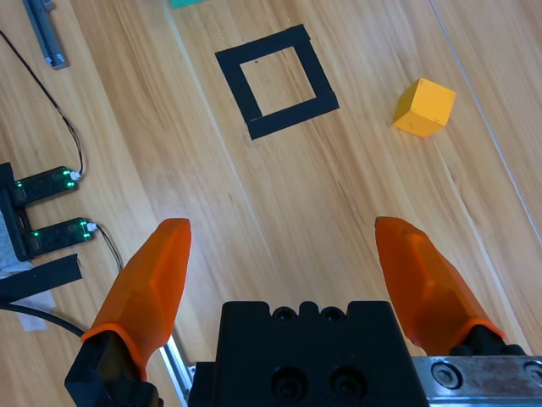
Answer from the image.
object width the yellow cube at (424, 108) (m) ... 0.055
the yellow cube at (424, 108) depth (m) ... 0.325
